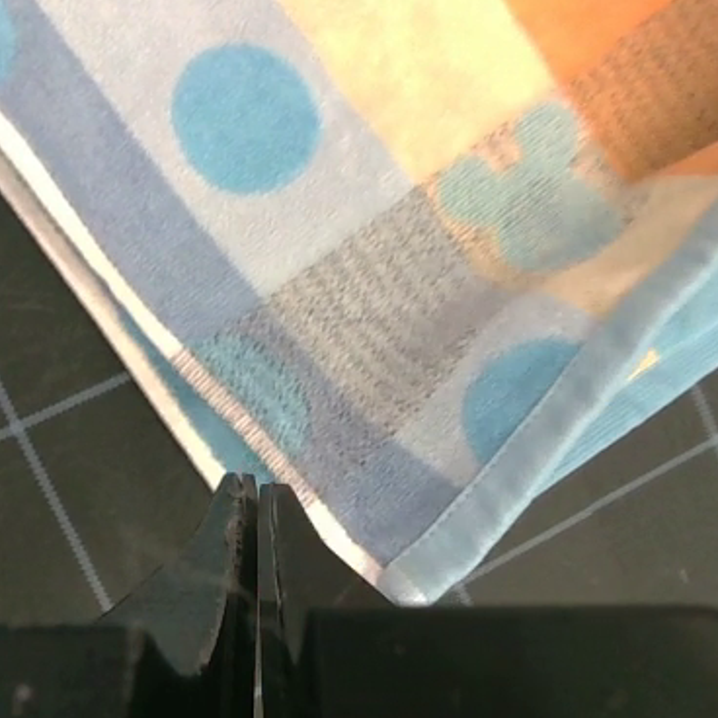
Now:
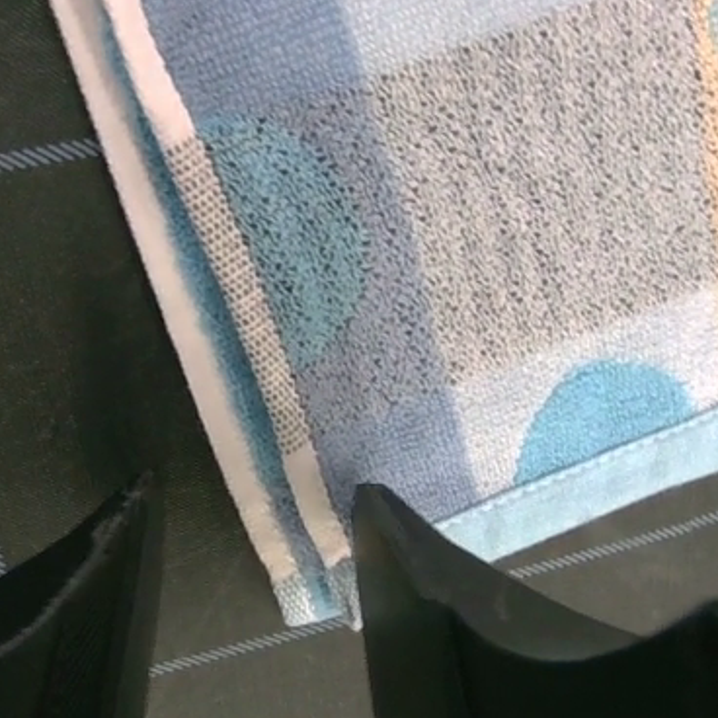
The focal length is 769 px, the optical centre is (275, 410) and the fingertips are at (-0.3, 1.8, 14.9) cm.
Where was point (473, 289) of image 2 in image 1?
[373, 383]
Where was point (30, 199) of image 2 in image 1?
[99, 413]
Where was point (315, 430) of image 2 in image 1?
[319, 492]
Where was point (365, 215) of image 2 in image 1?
[290, 366]
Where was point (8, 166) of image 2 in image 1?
[85, 398]
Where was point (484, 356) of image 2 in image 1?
[403, 410]
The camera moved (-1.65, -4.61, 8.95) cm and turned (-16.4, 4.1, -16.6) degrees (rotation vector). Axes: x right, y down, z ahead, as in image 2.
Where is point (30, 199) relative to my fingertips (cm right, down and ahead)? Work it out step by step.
Same point in image 1: (99, 413)
Lens distortion: small
Corrected for the turn = (99, 413) rotated by (16.4, -4.1, 16.6) degrees = (70, 124)
Shift in y = 124 - 199 = -75 px
Pixels from centre = 124 - 410 = -286 px
Depth = (focal length · move down - pixels from centre · move ahead) / shift = (769 · (-4.61) - (-286) · 8.95) / (-75) = (-3545.09 - (-2559.7)) / (-75) = -985.39 / (-75) = 13.1 cm
Right of the camera = (x - centre x) · depth / focal length = (30 - 275) · 13.1 / 769 = -4.2 cm
Down from the camera = (y - centre y) · depth / focal length = (199 - 410) · 13.1 / 769 = -3.6 cm
Offset = (right, down, depth) - fingertips = (-4.2, -3.6, 13.1) - (-0.3, 1.8, 14.9) = (-3.9, -5.4, -1.8) cm
Between the fingers? no
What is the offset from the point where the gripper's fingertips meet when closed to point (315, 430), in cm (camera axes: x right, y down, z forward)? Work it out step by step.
Same point in image 1: (319, 492)
Lens distortion: small
Corrected for the turn = (319, 492) rotated by (16.4, -4.1, 16.6) degrees = (271, 274)
Shift in y = 274 - 430 = -156 px
Pixels from centre = 274 - 410 = -136 px
Depth = (focal length · move down - pixels from centre · move ahead) / shift = (769 · (-4.61) - (-136) · 8.95) / (-156) = (-3545.09 - (-1217.2)) / (-156) = -2327.89 / (-156) = 14.9 cm
Right of the camera = (x - centre x) · depth / focal length = (315 - 275) · 14.9 / 769 = 0.8 cm
Down from the camera = (y - centre y) · depth / focal length = (430 - 410) · 14.9 / 769 = 0.4 cm
Offset = (right, down, depth) - fingertips = (0.8, 0.4, 14.9) - (-0.3, 1.8, 14.9) = (1.1, -1.4, 0.0) cm
Between the fingers? maybe
